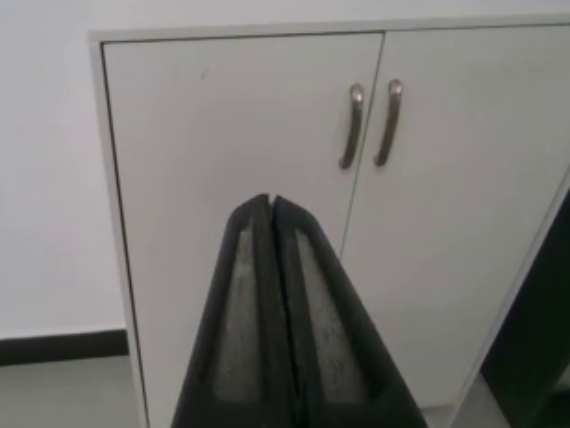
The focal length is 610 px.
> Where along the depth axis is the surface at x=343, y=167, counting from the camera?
about 59.8 centimetres
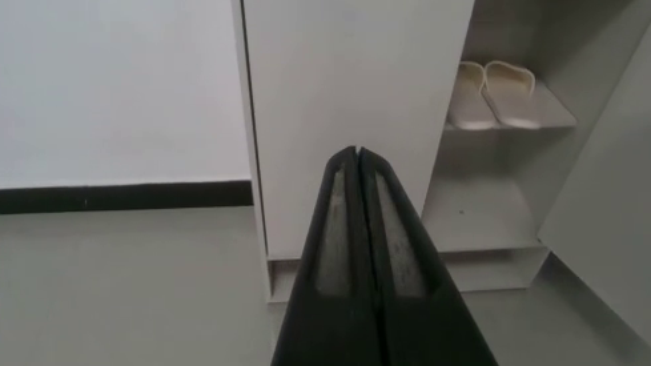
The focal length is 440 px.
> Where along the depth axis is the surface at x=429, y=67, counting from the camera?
about 48.9 centimetres
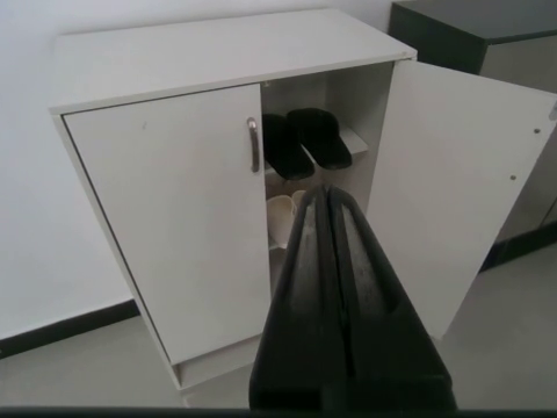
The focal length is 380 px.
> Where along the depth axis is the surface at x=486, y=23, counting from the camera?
about 65.5 centimetres
